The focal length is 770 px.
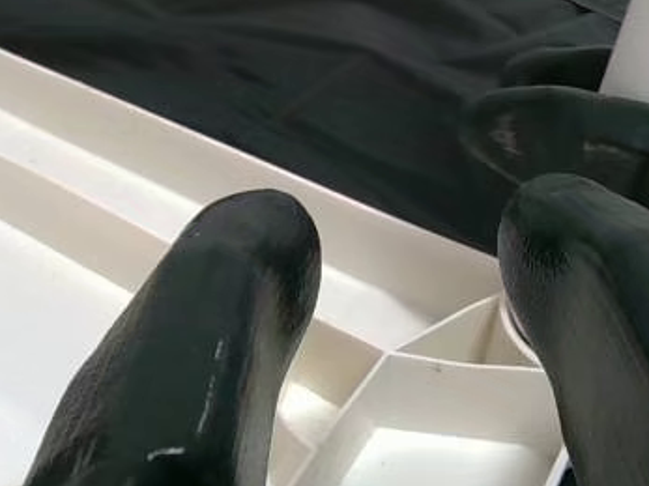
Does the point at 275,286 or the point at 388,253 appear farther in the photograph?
the point at 388,253

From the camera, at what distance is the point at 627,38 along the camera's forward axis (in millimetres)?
194

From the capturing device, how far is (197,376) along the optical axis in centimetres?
6.2

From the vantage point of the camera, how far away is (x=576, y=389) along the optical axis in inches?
3.11

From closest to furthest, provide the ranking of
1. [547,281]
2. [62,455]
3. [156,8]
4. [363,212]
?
1. [62,455]
2. [547,281]
3. [363,212]
4. [156,8]

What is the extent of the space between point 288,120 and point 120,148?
9.8 centimetres

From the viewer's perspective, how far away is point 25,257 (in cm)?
28.0

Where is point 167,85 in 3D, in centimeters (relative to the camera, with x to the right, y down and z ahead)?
(-8.4, -8.5, 40.8)

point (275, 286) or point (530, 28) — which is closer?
point (275, 286)

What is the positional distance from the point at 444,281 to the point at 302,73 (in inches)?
8.32

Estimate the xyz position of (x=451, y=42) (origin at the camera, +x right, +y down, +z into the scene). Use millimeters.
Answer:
(79, -125, 465)

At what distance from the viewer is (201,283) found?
0.073 meters

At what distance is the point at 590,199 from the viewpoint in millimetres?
85

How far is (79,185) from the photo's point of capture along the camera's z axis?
0.312 m

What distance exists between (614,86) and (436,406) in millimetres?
102

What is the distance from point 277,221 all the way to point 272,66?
0.358 m

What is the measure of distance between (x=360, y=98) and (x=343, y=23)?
9.1 cm

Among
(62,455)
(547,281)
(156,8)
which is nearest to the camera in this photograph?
(62,455)

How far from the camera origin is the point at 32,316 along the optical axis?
259 mm

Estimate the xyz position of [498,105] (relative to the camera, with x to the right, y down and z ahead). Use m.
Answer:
(0.045, -0.036, 0.195)

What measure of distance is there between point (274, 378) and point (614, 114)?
13.4 centimetres

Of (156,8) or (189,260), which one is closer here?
(189,260)

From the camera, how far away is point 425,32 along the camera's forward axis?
47.9cm
